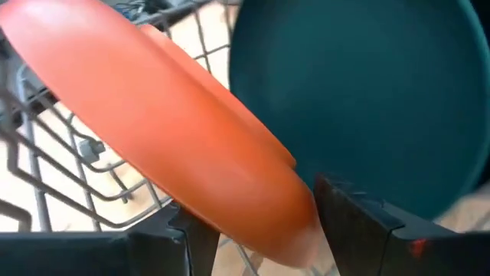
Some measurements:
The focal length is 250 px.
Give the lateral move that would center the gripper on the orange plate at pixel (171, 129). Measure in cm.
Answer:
left by 3 centimeters
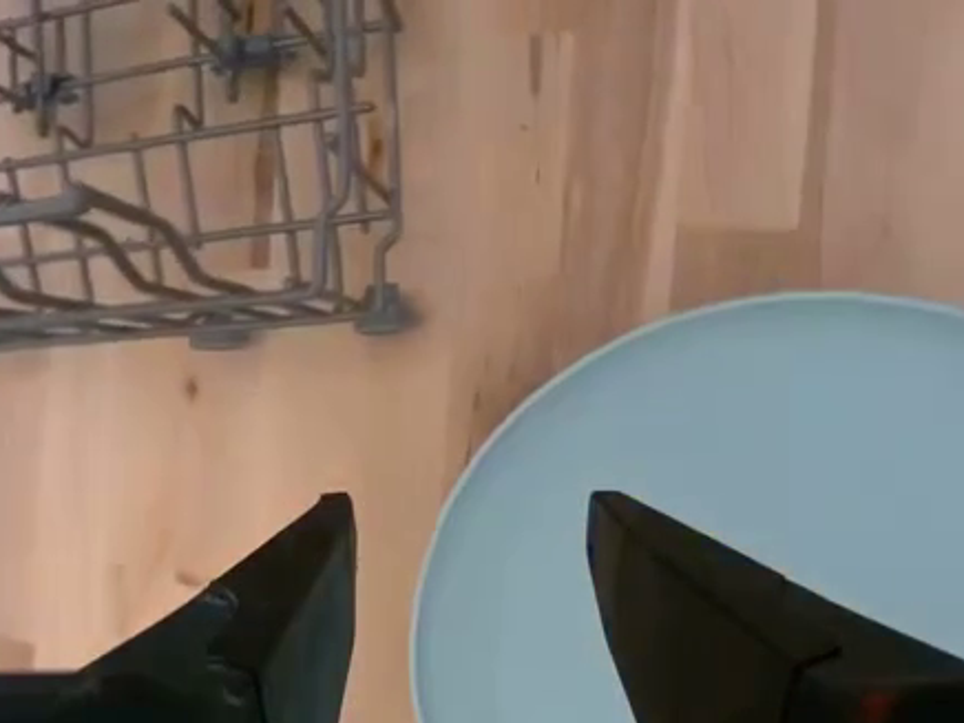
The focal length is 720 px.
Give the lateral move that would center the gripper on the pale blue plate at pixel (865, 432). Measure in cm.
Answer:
right by 16 centimeters
